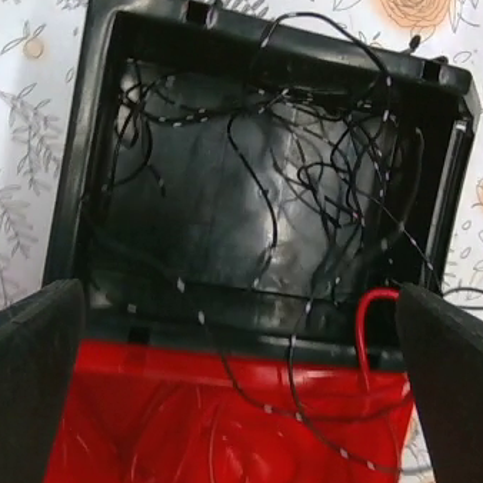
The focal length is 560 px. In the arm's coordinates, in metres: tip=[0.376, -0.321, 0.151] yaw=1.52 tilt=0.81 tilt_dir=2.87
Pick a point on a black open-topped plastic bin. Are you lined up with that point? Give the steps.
Black open-topped plastic bin: pixel (193, 217)
Where the gripper would land if it went straight down: (186, 244)
Gap right in the image ≈ 0.003 m
Gap up in the image ≈ 0.013 m
Image right, in the arm's axes = (cos(yaw), sin(yaw)) = (cos(1.52), sin(1.52)) = (0.051, 0.999)
Image up, in the arm's axes = (-sin(yaw), cos(yaw)) = (-0.999, 0.051)
Move = gap right × image right + gap up × image up = 0.003 × (0.051, 0.999) + 0.013 × (-0.999, 0.051) = (-0.013, 0.004) m
Goal = tip + move = (0.376, -0.321) + (-0.013, 0.004) = (0.363, -0.317) m
Length of the move = √((-0.013)² + 0.004²) = 0.014 m
Lined up (within 0.02 m)? 0.014 < 0.02, so yes
